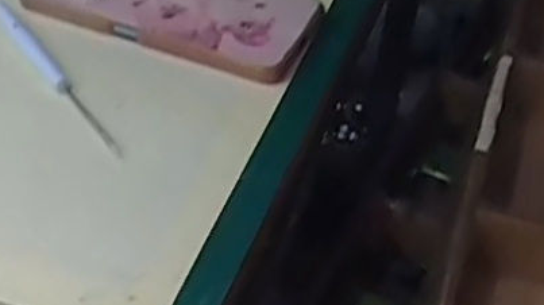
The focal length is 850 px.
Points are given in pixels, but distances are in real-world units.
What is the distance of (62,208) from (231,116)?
9.4 cm

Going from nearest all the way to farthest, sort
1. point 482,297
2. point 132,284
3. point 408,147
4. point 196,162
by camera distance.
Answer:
1. point 132,284
2. point 196,162
3. point 482,297
4. point 408,147

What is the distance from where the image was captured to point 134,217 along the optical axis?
0.37 meters

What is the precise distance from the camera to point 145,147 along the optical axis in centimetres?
40.2

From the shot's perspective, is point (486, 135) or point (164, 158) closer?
point (164, 158)

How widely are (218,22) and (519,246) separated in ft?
0.66

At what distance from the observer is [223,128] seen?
41.1 centimetres

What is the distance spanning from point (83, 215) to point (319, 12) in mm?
190

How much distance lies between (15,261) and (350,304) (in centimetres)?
19.7

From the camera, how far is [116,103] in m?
0.42

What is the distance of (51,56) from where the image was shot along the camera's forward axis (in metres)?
0.44

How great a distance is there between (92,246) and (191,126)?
0.08m

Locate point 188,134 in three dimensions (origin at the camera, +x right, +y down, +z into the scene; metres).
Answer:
(-0.040, -0.009, 0.409)

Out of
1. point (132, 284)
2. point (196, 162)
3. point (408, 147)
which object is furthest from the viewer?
point (408, 147)

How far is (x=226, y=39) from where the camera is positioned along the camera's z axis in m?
0.45

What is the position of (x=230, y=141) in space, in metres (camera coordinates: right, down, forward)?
(-0.020, -0.005, 0.407)

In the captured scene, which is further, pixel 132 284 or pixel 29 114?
pixel 29 114

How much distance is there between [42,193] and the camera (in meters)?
0.38

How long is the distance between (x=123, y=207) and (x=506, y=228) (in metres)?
0.20

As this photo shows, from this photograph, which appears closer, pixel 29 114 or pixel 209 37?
pixel 29 114

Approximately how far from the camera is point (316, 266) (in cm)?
47.9

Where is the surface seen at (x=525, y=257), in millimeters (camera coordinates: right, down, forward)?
(136, 56, 454)

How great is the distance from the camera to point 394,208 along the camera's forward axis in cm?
52.0
